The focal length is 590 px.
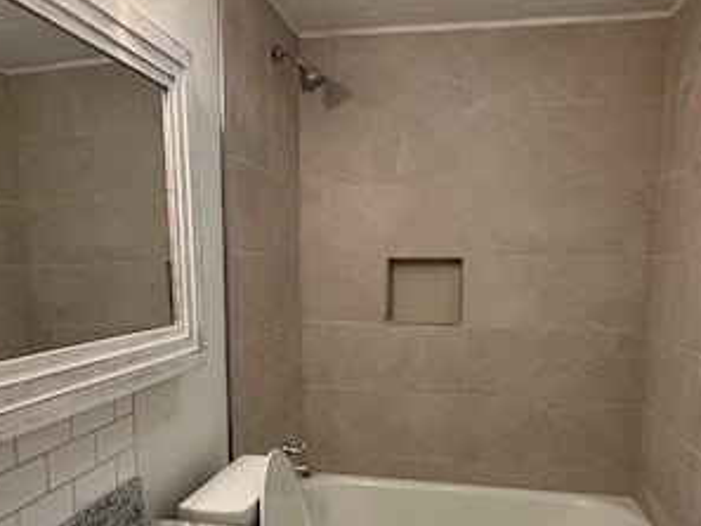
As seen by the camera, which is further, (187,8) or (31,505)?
(187,8)

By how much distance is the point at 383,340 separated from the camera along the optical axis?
2726 mm

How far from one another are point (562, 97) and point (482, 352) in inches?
44.6

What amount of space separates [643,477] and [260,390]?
1666 mm

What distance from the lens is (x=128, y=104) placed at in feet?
4.66

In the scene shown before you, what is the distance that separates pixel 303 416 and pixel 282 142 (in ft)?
4.18

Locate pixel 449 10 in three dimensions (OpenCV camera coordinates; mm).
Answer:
(394, -987, 2539)

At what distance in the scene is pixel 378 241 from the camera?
108 inches

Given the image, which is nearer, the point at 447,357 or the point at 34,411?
the point at 34,411

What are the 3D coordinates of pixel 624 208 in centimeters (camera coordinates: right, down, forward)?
(115, -20, 255)

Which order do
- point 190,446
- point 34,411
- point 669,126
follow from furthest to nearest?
point 669,126 → point 190,446 → point 34,411

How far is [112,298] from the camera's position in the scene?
51.9 inches

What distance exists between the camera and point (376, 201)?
8.97ft

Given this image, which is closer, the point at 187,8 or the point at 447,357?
the point at 187,8

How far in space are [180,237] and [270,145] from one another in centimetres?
90

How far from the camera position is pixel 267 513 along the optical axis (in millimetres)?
1666

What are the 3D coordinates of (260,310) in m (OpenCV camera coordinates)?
(-0.35, 0.20, 2.26)

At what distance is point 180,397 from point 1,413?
74 cm

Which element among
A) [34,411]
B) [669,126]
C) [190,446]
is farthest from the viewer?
[669,126]

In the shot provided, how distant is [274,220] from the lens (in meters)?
2.44

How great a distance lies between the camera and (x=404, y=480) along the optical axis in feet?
8.83

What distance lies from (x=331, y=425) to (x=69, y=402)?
184cm

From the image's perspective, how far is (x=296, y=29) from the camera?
2.72 meters
